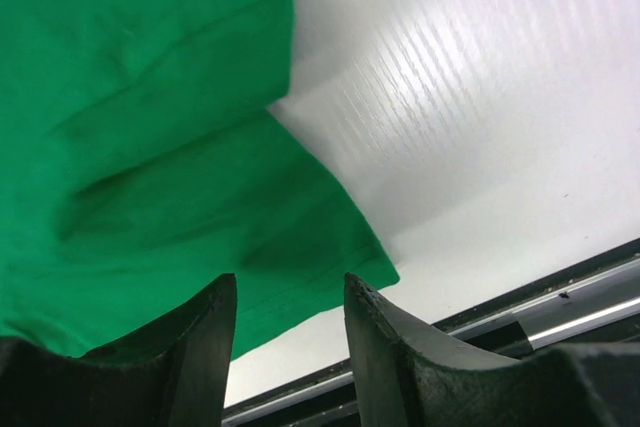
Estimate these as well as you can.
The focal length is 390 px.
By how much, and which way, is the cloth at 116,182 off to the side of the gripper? Left by 0.060 metres.
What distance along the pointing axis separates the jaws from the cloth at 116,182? ~0.019 metres.
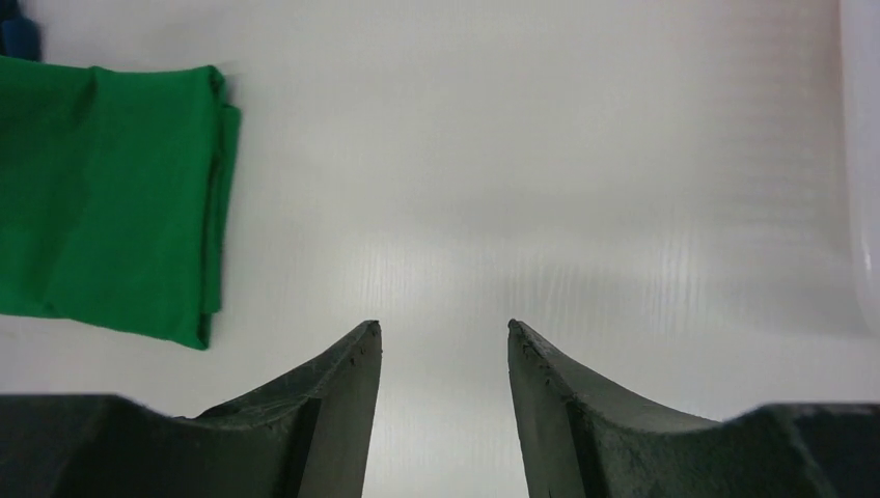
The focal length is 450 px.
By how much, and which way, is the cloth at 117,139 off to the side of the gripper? Left by 0.275 metres.
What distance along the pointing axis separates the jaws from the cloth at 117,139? ~0.245 metres.
